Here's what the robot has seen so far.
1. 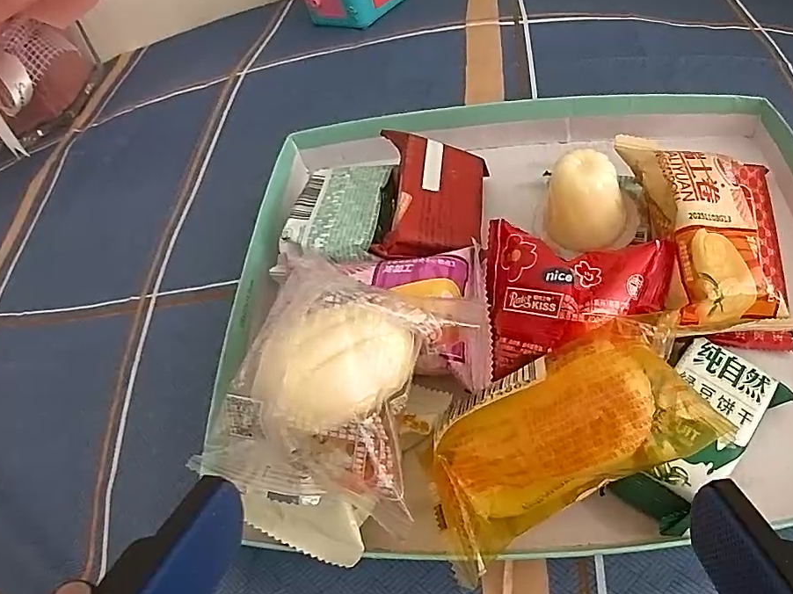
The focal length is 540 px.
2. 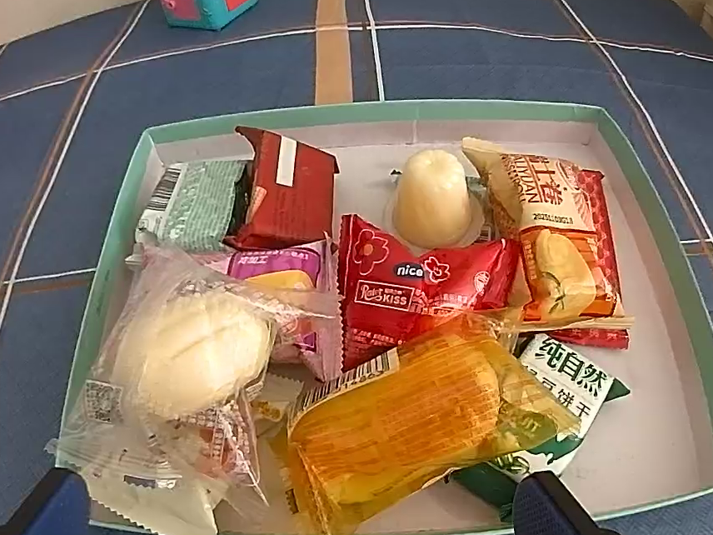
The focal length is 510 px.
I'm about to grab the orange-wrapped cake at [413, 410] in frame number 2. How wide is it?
The orange-wrapped cake at [413, 410] in frame number 2: about 4.4cm.

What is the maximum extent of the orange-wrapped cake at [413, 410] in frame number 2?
I make the orange-wrapped cake at [413, 410] in frame number 2 about 8.5cm.

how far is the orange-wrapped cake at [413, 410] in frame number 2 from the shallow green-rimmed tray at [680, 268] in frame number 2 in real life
I'd say 16.8cm.

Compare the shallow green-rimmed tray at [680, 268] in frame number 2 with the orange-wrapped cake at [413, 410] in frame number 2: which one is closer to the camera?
The orange-wrapped cake, I think.

